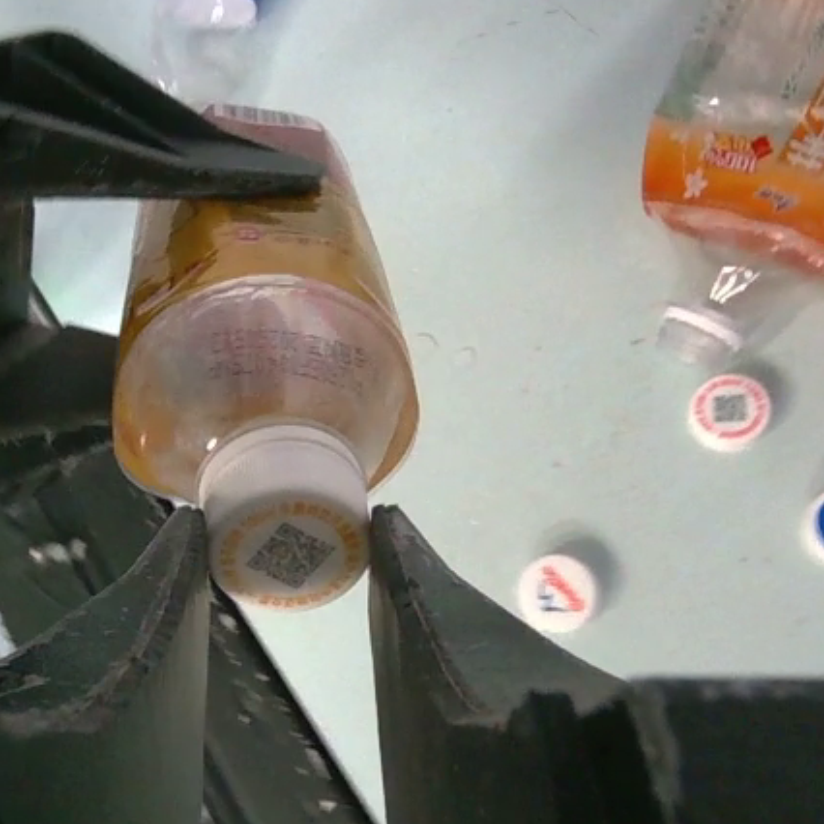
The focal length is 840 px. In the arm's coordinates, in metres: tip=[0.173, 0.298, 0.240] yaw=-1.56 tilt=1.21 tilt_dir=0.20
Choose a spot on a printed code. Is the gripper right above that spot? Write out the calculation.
Printed code: pixel (293, 554)
Where the gripper would land: (293, 524)
Offset right in the image ~ 0.005 m
Offset up in the image ~ -0.007 m
Image right, in the arm's axes = (cos(yaw), sin(yaw)) = (cos(-1.56), sin(-1.56)) = (0.011, -1.000)
Image up, in the arm's axes = (-sin(yaw), cos(yaw)) = (1.000, 0.011)
Move = offset right * image right + offset up * image up = 0.005 * (0.011, -1.000) + (-0.007) * (1.000, 0.011) = (-0.007, -0.005) m
New position = tip + move = (0.173, 0.298) + (-0.007, -0.005) = (0.166, 0.293) m
Distance to move = sqrt((-0.007)**2 + (-0.005)**2) = 0.009 m
Lined up (within 0.02 m)? 0.009 < 0.02, so yes
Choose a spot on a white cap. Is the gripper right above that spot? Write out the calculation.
White cap: pixel (281, 480)
Where the gripper would land: (293, 524)
Offset right in the image ~ 0.006 m
Offset up in the image ~ 0.004 m
Image right, in the arm's axes = (cos(yaw), sin(yaw)) = (cos(-1.56), sin(-1.56)) = (0.011, -1.000)
Image up, in the arm's axes = (-sin(yaw), cos(yaw)) = (1.000, 0.011)
Move = offset right * image right + offset up * image up = 0.006 * (0.011, -1.000) + 0.004 * (1.000, 0.011) = (0.004, -0.006) m
New position = tip + move = (0.173, 0.298) + (0.004, -0.006) = (0.177, 0.292) m
Distance to move = sqrt(0.004**2 + (-0.006)**2) = 0.007 m
Lined up (within 0.02 m)? 0.007 < 0.02, so yes
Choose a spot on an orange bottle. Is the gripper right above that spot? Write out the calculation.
Orange bottle: pixel (264, 385)
Where the gripper would land: (293, 524)
Offset right in the image ~ -0.006 m
Offset up in the image ~ 0.026 m
Image right, in the arm's axes = (cos(yaw), sin(yaw)) = (cos(-1.56), sin(-1.56)) = (0.011, -1.000)
Image up, in the arm's axes = (-sin(yaw), cos(yaw)) = (1.000, 0.011)
Move = offset right * image right + offset up * image up = -0.006 * (0.011, -1.000) + 0.026 * (1.000, 0.011) = (0.026, 0.006) m
New position = tip + move = (0.173, 0.298) + (0.026, 0.006) = (0.199, 0.304) m
Distance to move = sqrt(0.026**2 + 0.006**2) = 0.027 m
Lined up (within 0.02 m)? 0.027 >= 0.02, so no
